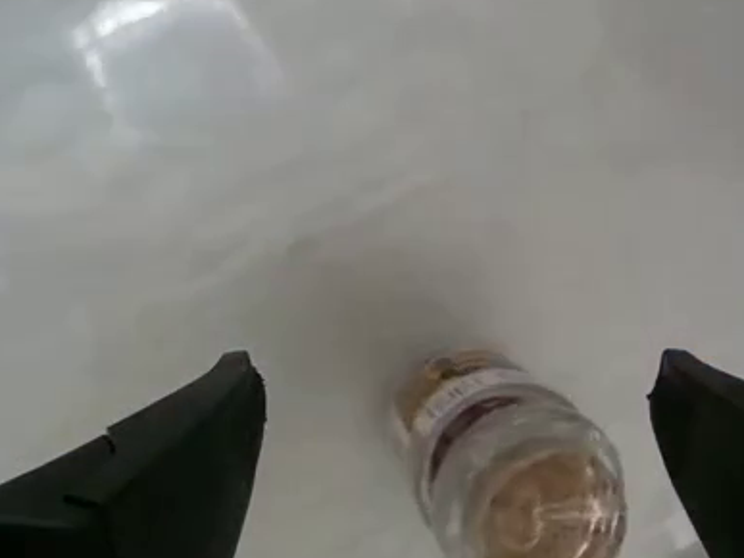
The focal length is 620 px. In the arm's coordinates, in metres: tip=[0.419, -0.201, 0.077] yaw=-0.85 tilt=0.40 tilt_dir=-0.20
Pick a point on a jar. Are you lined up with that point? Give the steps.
Jar: at (520, 474)
Spot straight below the gripper: (383, 335)
Offset right in the picture: about 0.010 m
Offset up in the picture: about -0.017 m
Picture right, in the arm's axes = (cos(yaw), sin(yaw)) = (cos(-0.85), sin(-0.85)) = (0.660, -0.751)
Picture up, in the arm's axes = (-sin(yaw), cos(yaw)) = (0.751, 0.660)
Move = offset right * picture right + offset up * picture up = 0.010 * (0.660, -0.751) + (-0.017) * (0.751, 0.660) = (-0.006, -0.019) m
Target = tip + move = (0.419, -0.201) + (-0.006, -0.019) = (0.413, -0.220) m
Length of the move = sqrt((-0.006)^2 + (-0.019)^2) = 0.01992 m
Lined up (within 0.02 m)? 0.01992 < 0.02, so yes
